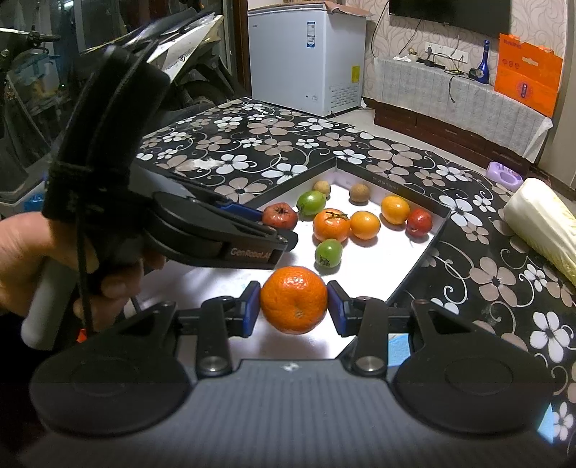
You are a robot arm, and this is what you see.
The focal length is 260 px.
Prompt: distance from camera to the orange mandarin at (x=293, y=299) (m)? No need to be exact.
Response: 0.13 m.

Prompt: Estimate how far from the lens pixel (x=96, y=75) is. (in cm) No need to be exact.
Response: 7 cm.

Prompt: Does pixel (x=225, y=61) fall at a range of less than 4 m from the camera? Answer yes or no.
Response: Yes.

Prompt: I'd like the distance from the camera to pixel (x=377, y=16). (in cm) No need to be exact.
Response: 161 cm.

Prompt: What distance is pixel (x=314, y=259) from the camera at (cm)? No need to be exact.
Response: 27 cm.

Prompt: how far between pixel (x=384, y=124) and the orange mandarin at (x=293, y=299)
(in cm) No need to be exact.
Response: 193 cm.

